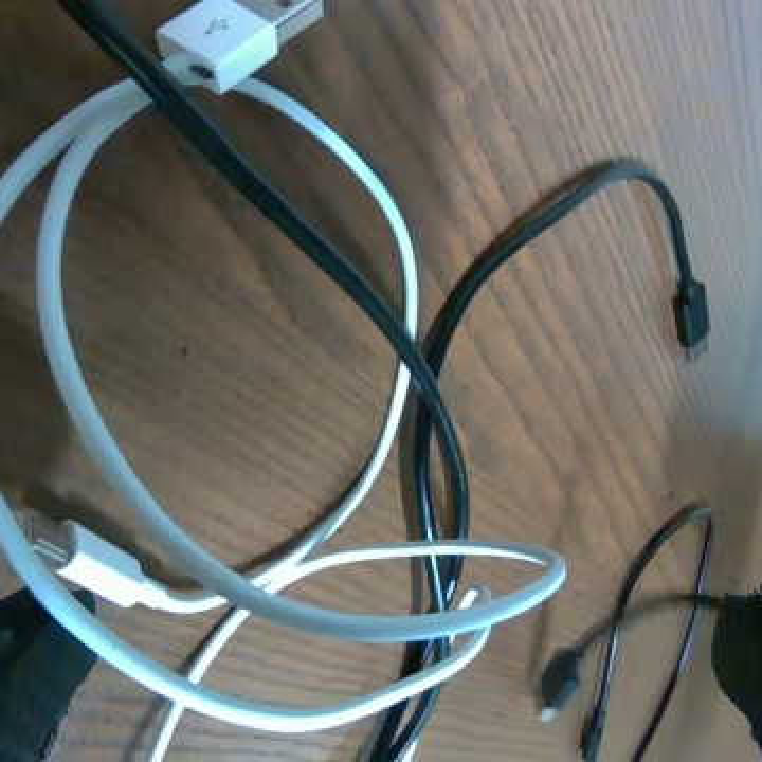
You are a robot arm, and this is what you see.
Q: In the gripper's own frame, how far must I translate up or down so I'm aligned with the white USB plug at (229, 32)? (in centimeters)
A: up 7.4 centimeters
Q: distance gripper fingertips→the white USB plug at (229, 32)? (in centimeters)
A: around 9.2 centimeters
